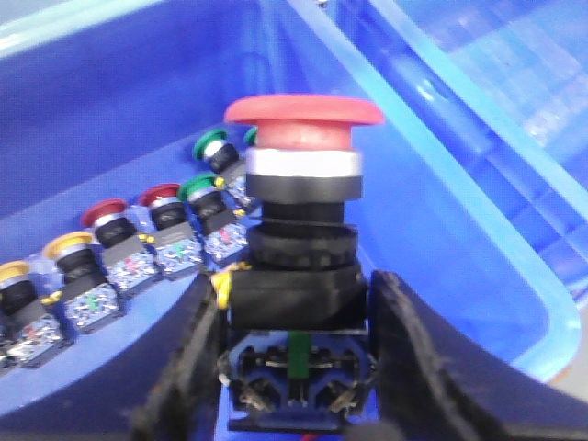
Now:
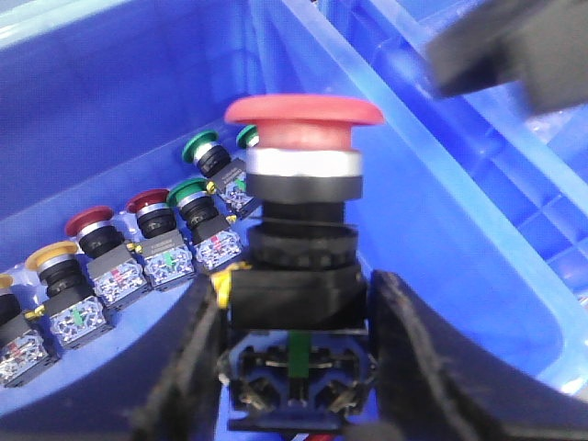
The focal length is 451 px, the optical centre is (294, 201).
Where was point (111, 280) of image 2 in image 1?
[124, 269]
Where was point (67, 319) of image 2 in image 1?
[81, 304]
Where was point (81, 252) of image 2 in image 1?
[95, 242]
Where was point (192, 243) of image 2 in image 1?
[201, 235]
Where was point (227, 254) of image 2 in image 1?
[234, 246]
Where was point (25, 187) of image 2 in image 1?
[43, 180]
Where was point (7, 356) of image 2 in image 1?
[24, 338]
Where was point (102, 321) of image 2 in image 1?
[115, 307]
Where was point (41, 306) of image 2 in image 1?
[57, 292]
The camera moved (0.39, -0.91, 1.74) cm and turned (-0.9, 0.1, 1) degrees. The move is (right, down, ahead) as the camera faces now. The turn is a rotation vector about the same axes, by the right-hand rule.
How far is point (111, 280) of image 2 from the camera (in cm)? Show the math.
Match in image 1: (124, 269)
Lens distortion: small
With the camera's turn undone = (124, 269) rotated by (0.9, -0.1, -1) degrees = (125, 265)
Parallax in y = 265 - 280 = -15 px
Pixels from centre = 265 - 201 = 64 px
Depth = (focal length · move down - pixels from centre · move ahead) / parallax = (451 · (-0.91) - 64 · 1.74) / (-15) = (-410.41 - 111.36) / (-15) = -521.77 / (-15) = 34.8 cm
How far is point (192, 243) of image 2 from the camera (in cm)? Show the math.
Match in image 1: (201, 235)
Lens distortion: small
With the camera's turn undone = (201, 235) rotated by (0.9, -0.1, -1) degrees = (201, 230)
Parallax in y = 230 - 243 = -13 px
Pixels from centre = 230 - 201 = 29 px
Depth = (focal length · move down - pixels from centre · move ahead) / parallax = (451 · (-0.91) - 29 · 1.74) / (-13) = (-410.41 - 50.46) / (-13) = -460.87 / (-13) = 35.5 cm
